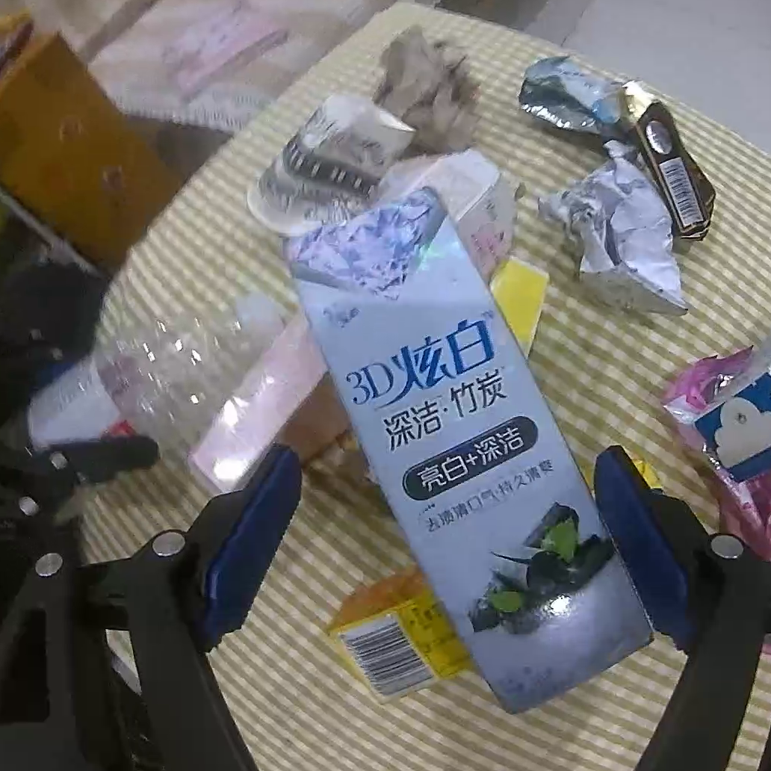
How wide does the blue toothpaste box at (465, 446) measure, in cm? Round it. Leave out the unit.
4

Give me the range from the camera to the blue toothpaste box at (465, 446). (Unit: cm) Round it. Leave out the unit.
10

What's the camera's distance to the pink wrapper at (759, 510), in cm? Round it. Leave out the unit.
15

